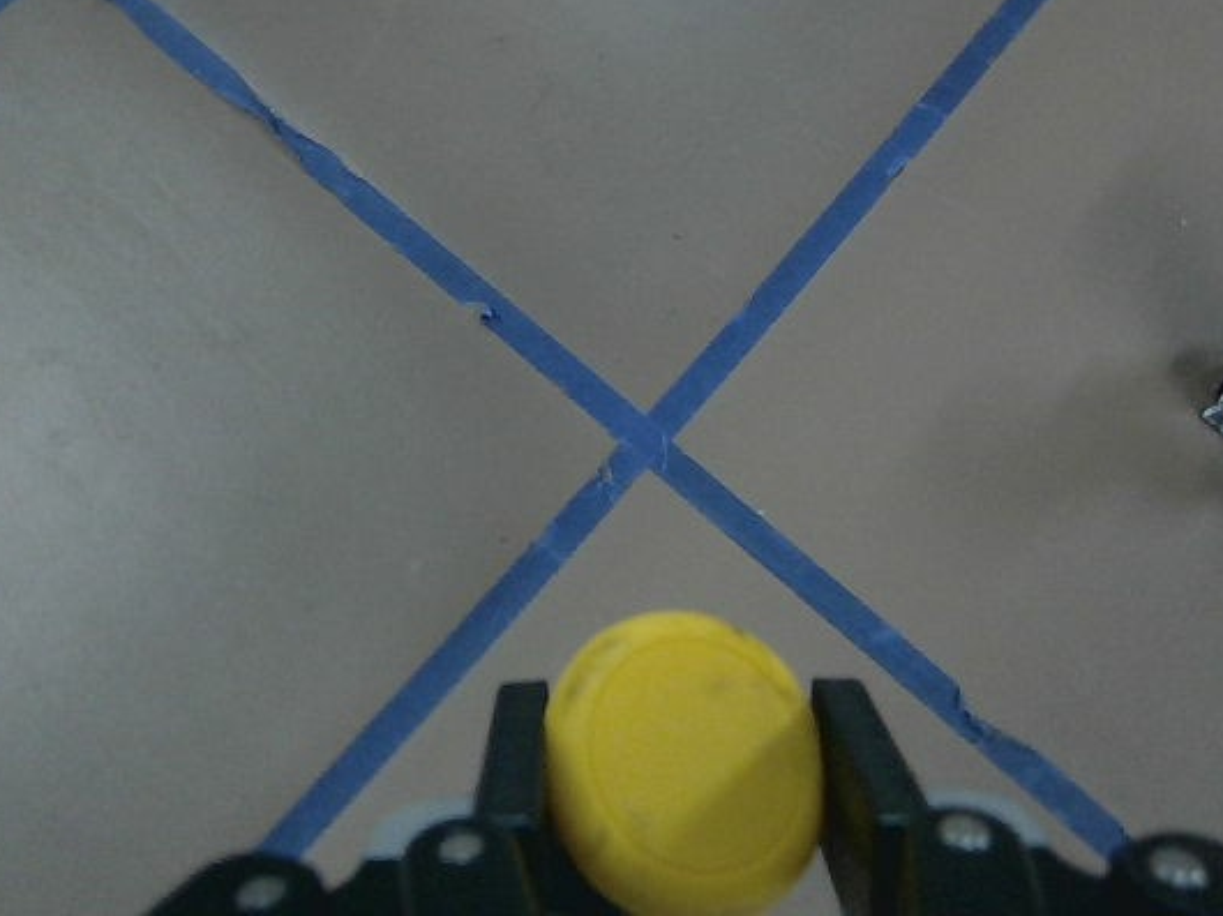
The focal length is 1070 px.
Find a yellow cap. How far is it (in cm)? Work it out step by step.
Pixel: (679, 725)
Opposite edges: (550, 763), (820, 763)
Span in the image = 820 − 550 = 270 px
Actual span ≈ 3.3 cm
Distance from the camera = focal length × actual span / span in the image = 1070 × 3.3 / 270 = 13.1 cm
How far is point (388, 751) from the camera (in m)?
0.270
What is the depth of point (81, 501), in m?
0.285
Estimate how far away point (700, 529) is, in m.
0.288
